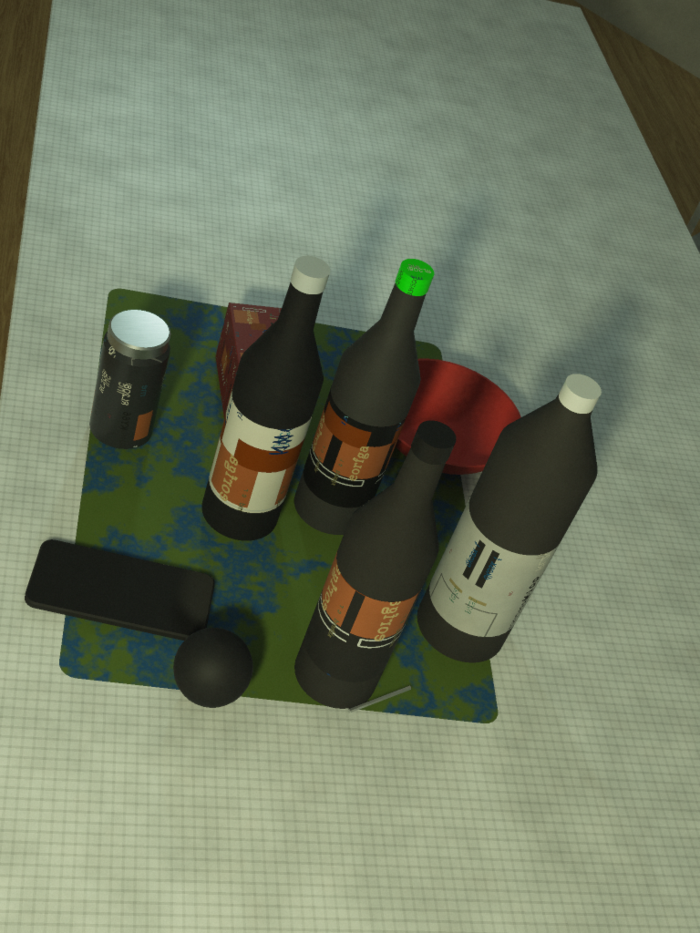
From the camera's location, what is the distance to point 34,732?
1.038 metres

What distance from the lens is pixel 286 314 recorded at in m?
1.088

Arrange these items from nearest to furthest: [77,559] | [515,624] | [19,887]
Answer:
[19,887]
[77,559]
[515,624]

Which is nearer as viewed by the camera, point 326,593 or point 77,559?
point 326,593

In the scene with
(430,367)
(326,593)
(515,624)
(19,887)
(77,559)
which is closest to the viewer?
(19,887)

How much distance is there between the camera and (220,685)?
1.056 m

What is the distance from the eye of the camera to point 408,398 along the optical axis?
1171 millimetres

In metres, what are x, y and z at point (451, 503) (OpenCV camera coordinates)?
(0.107, 0.039, 1.356)

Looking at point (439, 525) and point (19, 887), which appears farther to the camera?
point (439, 525)

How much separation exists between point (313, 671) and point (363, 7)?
4.620ft

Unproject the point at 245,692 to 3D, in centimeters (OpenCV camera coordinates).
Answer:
(-9.0, 19.6, 111.8)

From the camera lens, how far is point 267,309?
138.1 centimetres

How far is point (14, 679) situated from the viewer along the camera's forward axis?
1068mm

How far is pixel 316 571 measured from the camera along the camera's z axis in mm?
1239

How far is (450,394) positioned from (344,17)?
0.937m

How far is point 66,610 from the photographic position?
112.1 cm

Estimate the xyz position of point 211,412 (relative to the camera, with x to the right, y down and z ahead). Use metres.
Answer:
(-0.146, -0.057, 1.359)

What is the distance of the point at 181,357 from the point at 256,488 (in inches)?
10.81

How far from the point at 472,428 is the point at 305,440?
0.649 feet

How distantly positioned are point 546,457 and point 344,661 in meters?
0.240

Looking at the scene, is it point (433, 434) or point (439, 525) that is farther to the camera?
point (439, 525)

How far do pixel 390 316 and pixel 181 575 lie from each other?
0.303 meters

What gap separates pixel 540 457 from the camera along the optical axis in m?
1.045
